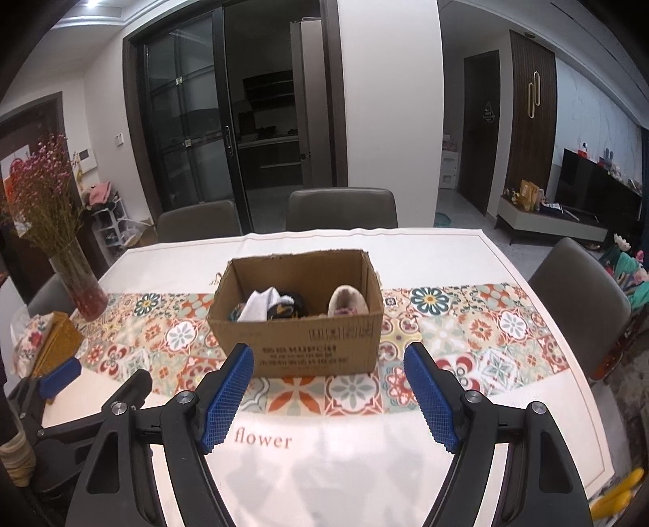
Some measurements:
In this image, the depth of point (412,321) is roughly 48.3 cm.
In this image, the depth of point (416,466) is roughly 26.2 cm.
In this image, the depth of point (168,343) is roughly 46.0 cm.
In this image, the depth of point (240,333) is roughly 31.4 cm.
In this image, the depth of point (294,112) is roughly 305.6 cm.
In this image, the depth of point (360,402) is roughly 35.7 cm.
